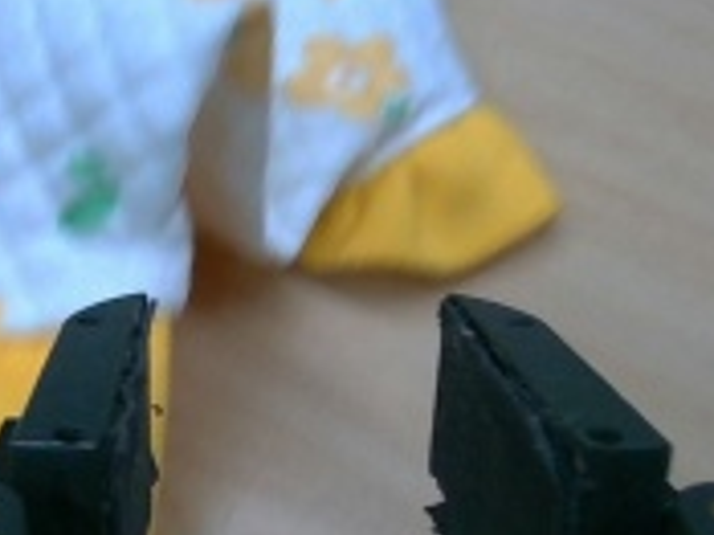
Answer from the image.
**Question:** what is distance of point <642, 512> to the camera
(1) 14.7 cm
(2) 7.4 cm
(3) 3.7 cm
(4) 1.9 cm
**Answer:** 2

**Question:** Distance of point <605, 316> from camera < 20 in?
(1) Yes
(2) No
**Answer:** 1

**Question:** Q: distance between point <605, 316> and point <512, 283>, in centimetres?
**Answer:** 2.0 cm

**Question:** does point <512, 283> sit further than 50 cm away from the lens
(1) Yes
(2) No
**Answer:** 2

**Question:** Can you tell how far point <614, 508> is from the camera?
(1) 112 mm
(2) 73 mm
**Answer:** 2

